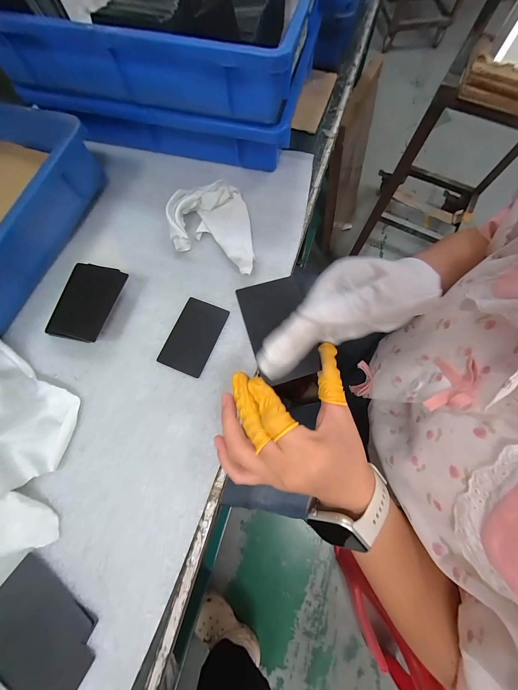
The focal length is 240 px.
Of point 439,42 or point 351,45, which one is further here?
point 439,42

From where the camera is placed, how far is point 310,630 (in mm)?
797

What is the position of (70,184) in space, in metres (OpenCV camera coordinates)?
(-0.219, -0.186, 0.283)

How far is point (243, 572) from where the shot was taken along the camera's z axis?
2.705 feet

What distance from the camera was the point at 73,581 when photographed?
0.709 feet

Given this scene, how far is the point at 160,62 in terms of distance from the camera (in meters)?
0.247

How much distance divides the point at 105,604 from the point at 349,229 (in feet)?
4.701

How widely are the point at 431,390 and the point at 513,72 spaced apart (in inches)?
23.25

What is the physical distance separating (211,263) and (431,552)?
34.3 centimetres

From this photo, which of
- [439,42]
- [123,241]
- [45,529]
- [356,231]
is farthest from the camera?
[439,42]

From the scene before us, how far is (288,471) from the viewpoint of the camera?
16.6cm

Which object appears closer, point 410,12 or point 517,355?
point 517,355

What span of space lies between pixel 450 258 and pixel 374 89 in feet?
3.138

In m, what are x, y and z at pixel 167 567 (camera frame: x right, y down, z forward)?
(-0.082, 0.199, 0.218)

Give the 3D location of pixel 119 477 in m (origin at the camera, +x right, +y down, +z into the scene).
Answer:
(-0.137, 0.130, 0.239)

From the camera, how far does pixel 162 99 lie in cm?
28.2

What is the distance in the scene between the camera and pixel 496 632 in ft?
0.482

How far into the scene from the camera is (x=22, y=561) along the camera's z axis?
8.59 inches

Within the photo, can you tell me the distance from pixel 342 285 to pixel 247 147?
0.259 metres

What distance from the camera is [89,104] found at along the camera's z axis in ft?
0.991

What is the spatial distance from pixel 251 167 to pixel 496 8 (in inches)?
31.93

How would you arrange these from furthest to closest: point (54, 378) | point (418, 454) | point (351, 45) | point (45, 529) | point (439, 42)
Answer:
point (439, 42)
point (351, 45)
point (54, 378)
point (45, 529)
point (418, 454)

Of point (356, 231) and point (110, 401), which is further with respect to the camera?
point (356, 231)
